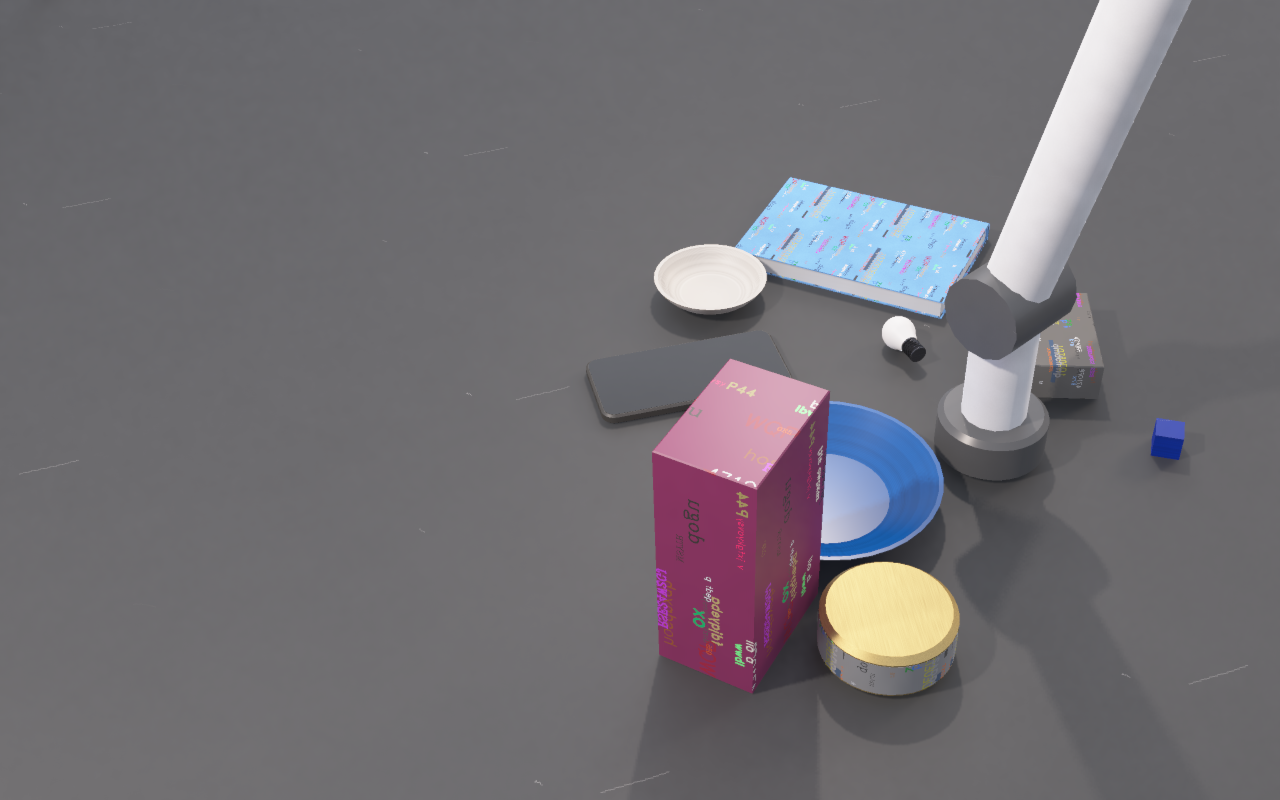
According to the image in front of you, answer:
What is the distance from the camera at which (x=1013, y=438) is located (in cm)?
105.5

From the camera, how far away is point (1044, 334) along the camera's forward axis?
3.768 feet

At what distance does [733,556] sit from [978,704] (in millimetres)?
185

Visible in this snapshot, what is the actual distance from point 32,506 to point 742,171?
0.67 m

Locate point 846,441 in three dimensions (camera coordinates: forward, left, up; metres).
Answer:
(1.097, -0.146, -0.029)

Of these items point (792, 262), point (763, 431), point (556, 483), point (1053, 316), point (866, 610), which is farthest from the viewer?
point (792, 262)

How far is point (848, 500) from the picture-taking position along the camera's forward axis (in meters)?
1.06

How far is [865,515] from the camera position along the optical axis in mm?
1046

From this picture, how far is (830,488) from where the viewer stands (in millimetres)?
1068

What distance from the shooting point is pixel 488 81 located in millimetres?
1539

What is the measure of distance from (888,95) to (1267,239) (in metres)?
0.38

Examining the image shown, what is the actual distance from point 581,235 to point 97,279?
0.41 m

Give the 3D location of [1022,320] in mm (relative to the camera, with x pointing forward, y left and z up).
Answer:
(983, -243, 50)

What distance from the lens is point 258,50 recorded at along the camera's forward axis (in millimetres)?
1606

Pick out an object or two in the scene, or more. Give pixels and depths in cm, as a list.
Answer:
- cube (1167,438): 107.6 cm
- bulb (903,338): 117.0 cm

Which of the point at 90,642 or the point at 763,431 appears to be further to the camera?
the point at 90,642

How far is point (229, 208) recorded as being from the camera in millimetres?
1374

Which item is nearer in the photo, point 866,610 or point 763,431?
point 763,431
